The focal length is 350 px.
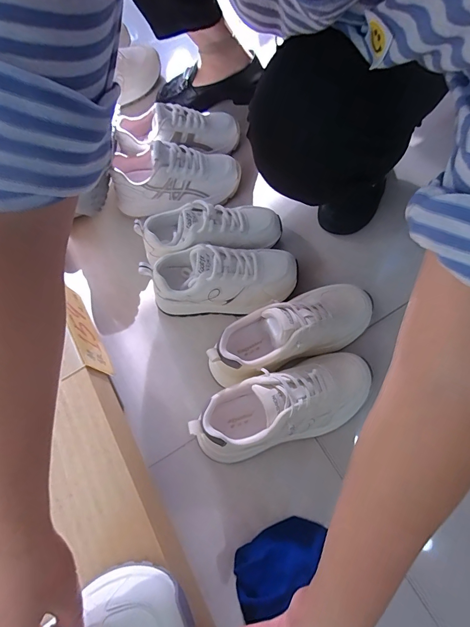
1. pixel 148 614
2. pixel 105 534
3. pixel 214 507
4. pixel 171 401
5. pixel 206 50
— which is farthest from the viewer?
pixel 206 50

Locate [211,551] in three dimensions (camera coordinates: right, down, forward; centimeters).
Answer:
(-3.0, 30.9, 45.7)

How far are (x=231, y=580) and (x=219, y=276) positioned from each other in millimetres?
398

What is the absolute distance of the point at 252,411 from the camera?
486 millimetres

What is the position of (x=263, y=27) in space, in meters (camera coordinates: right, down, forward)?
(0.024, -0.240, 0.296)

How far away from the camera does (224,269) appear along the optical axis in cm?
51.5

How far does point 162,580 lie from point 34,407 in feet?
0.730

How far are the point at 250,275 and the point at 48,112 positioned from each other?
14.39 inches

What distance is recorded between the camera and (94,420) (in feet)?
1.443

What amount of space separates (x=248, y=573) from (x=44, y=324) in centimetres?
37.7

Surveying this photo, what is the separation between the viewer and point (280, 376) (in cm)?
43.7

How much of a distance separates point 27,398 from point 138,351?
1.070 ft

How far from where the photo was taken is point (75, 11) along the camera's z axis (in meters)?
0.182

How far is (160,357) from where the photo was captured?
56.8 centimetres

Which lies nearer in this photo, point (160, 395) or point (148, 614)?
point (148, 614)

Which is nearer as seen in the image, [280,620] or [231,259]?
[280,620]

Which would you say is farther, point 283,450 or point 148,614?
point 283,450

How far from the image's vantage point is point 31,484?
9.96 inches

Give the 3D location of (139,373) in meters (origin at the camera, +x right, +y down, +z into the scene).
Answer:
(-0.152, 0.095, 0.557)

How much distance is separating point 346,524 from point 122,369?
400 millimetres

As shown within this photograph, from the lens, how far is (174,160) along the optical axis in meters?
0.580

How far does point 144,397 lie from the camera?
0.539 metres

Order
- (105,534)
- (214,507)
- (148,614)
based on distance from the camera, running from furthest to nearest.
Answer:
(214,507) > (105,534) > (148,614)
